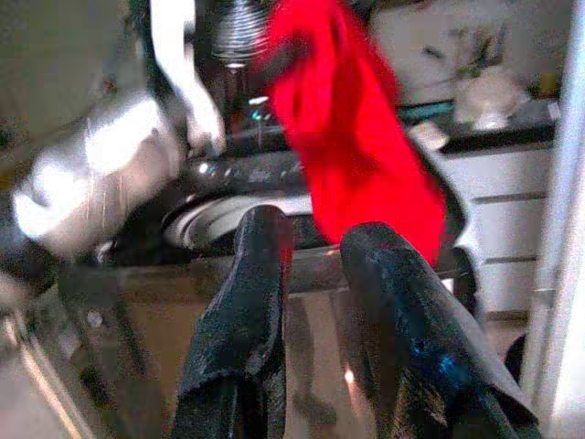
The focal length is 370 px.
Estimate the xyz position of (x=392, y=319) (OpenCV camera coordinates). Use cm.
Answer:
(1.7, 1.8, 6.5)

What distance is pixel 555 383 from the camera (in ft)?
1.39

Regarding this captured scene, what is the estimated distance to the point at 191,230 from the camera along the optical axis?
67.8 centimetres

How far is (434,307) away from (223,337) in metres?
0.04

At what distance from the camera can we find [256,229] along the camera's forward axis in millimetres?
93

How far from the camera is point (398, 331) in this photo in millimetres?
63

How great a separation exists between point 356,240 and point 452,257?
36.5 centimetres

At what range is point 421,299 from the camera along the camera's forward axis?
6.4cm

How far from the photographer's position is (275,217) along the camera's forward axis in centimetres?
10.3

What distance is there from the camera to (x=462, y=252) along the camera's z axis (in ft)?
1.34

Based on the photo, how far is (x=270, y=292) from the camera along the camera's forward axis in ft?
0.22

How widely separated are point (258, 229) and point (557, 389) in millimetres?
499

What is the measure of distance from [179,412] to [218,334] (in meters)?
0.01

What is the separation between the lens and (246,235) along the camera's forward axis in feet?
0.30

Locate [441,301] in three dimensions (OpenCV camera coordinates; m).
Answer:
(0.026, 0.015, 0.064)

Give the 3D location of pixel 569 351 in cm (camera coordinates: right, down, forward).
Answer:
(30.2, 14.9, 40.3)
